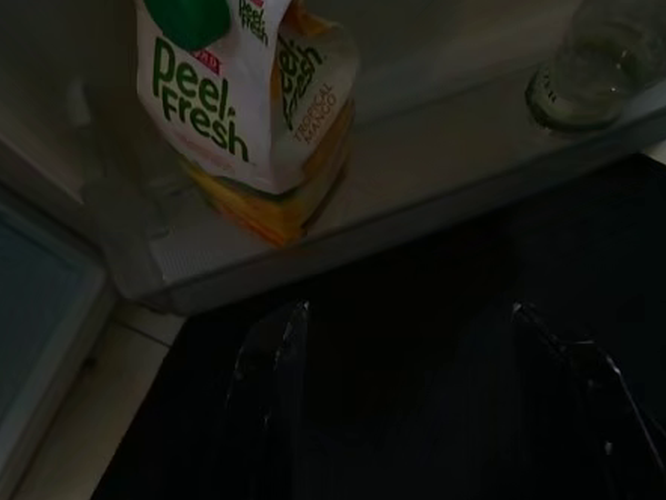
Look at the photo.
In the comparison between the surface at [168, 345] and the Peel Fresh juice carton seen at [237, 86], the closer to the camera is the Peel Fresh juice carton seen at [237, 86].
